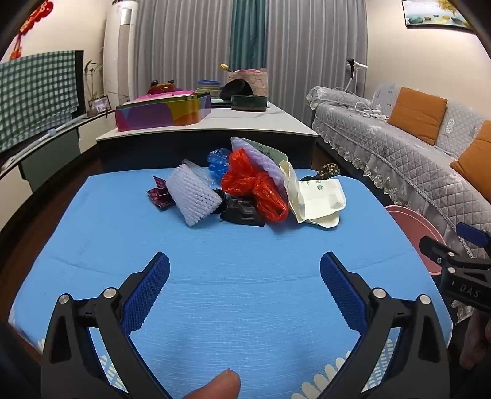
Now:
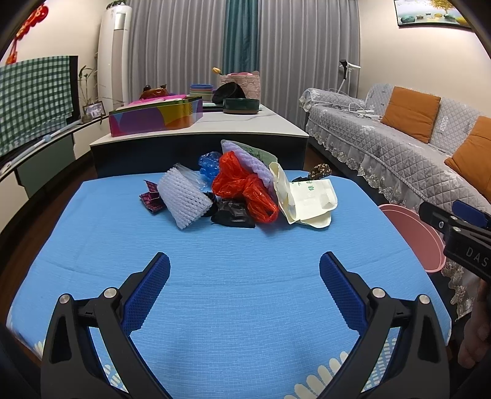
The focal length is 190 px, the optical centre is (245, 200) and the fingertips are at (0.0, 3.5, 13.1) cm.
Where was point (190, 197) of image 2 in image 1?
[200, 194]
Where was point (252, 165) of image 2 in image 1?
[263, 163]
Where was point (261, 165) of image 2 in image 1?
[272, 163]
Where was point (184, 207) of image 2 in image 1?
[193, 203]
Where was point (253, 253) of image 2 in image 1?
[262, 251]
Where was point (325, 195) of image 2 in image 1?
[334, 194]
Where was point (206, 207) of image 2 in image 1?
[216, 204]
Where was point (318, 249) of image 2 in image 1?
[326, 249]
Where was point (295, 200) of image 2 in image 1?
[305, 199]
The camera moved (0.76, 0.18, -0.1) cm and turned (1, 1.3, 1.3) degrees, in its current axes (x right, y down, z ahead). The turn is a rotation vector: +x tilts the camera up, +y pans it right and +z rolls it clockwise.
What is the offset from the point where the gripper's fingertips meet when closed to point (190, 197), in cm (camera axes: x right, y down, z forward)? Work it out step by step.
In image 1: (200, 194)
Lens distortion: small
Without the rotation = (200, 194) rotated by (-1, -1.3, -1.3) degrees = (195, 198)
Shift in x = 195 - 190 = 5 px, too small to triangulate
Depth by eye ≈ 26.9 cm
Right of the camera ≈ -8.1 cm
Down from the camera ≈ -0.4 cm
From the fingertips = (right, down, depth) - fingertips = (-8.1, -0.4, 26.9) - (0.0, 3.5, 13.1) = (-8.1, -3.9, 13.8) cm
Between the fingers? no
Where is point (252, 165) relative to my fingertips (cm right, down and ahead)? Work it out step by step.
In image 1: (263, 163)
Lens distortion: small
Without the rotation = (263, 163) rotated by (-1, -1.3, -1.3) degrees = (258, 166)
Shift in x = 258 - 252 = 6 px, too small to triangulate
Depth by eye ≈ 28.9 cm
Right of the camera = (x - centre x) · depth / focal length = (252 - 245) · 28.9 / 190 = 1.1 cm
Down from the camera = (y - centre y) · depth / focal length = (165 - 200) · 28.9 / 190 = -5.3 cm
From the fingertips = (right, down, depth) - fingertips = (1.1, -5.3, 28.9) - (0.0, 3.5, 13.1) = (1.1, -8.8, 15.8) cm
Between the fingers? no
